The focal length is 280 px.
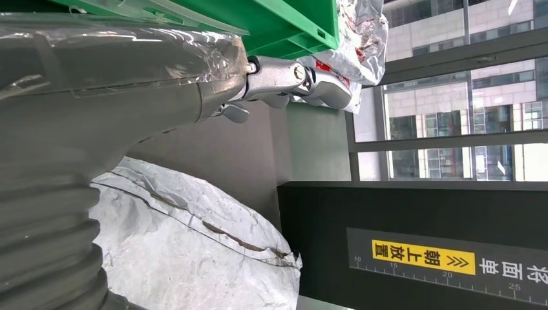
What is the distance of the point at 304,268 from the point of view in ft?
1.119
